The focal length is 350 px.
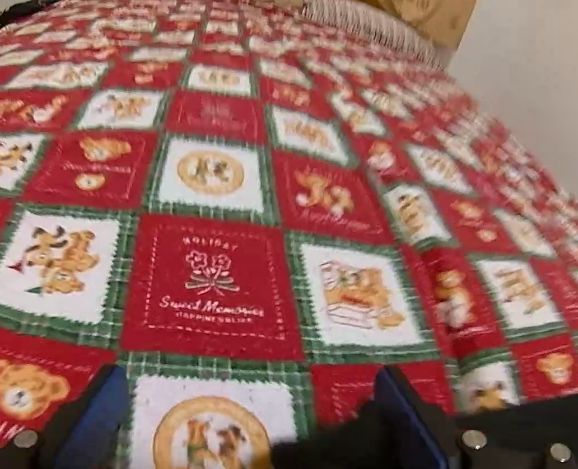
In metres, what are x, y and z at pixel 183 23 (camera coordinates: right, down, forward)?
(-0.210, -0.467, 0.621)

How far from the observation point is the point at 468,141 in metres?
0.54

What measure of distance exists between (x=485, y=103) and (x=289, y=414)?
2.21m

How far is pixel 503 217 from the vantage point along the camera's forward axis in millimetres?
353

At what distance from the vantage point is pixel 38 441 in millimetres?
54

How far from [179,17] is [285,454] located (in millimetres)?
865

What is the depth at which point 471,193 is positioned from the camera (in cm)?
37.2

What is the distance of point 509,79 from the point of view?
1589 mm

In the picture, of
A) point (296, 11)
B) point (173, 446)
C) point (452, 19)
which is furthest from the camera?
point (452, 19)

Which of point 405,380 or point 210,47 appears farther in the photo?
point 210,47

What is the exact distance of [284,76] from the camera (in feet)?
1.49

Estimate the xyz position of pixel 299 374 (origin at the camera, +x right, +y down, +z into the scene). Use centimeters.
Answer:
(0.6, 6.8, 15.9)

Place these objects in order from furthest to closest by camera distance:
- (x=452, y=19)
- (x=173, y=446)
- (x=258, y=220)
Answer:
(x=452, y=19)
(x=258, y=220)
(x=173, y=446)

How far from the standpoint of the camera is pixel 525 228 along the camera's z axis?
0.36 meters

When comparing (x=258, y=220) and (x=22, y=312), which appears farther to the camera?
(x=258, y=220)

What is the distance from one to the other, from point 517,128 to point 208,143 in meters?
2.02

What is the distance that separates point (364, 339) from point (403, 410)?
101 millimetres

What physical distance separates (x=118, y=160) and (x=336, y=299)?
7.27 inches

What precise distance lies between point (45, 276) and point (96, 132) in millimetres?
151

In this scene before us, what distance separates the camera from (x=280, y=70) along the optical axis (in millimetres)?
472

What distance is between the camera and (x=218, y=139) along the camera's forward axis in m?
0.28

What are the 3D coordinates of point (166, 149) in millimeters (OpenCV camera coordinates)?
(-94, -69, 252)

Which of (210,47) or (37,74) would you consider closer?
(37,74)
